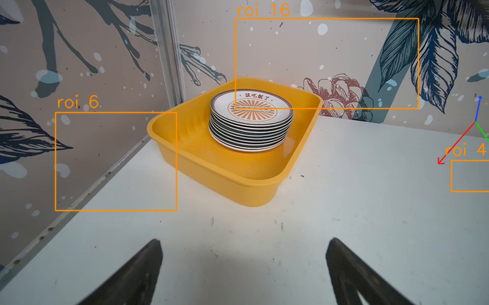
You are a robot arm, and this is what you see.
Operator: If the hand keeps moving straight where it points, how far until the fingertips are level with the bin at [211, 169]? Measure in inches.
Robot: 4.8 inches.
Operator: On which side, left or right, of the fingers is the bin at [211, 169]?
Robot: Left.
